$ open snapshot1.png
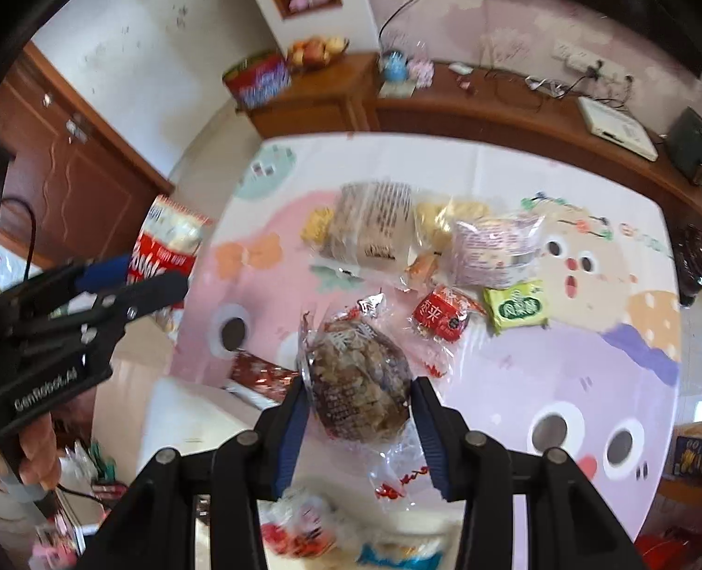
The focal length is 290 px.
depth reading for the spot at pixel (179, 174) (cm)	172
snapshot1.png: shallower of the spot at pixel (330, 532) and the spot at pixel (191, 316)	spot at pixel (330, 532)
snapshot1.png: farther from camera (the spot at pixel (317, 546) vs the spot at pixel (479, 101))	spot at pixel (479, 101)
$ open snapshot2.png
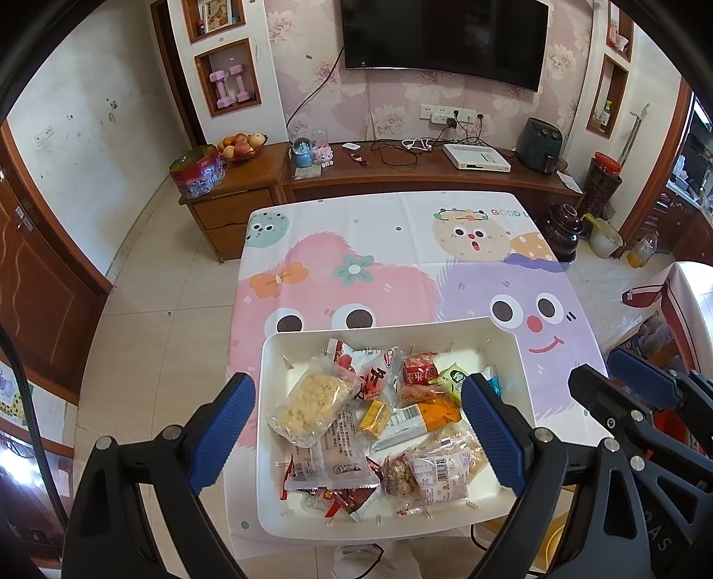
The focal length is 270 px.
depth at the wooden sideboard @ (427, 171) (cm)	118
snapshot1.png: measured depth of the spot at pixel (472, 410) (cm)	22
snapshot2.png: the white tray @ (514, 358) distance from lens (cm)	30
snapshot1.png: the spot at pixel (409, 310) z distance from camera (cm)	27
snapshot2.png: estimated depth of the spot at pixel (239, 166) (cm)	112
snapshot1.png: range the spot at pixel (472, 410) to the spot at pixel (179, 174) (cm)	225
